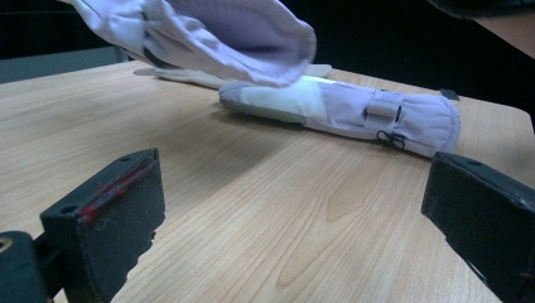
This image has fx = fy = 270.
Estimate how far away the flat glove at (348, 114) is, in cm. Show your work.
Physical span ≈ 23.3 cm
Endpoints: (220, 97), (460, 129)
Span in pixels = √((460 - 220)² + (129 - 97)²) = 242 px
Depth = focal length · physical span / span in pixels = 270 · 23.3 / 242 = 26.0 cm
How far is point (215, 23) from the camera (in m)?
0.187
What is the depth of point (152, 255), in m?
0.153
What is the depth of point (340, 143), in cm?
27.3
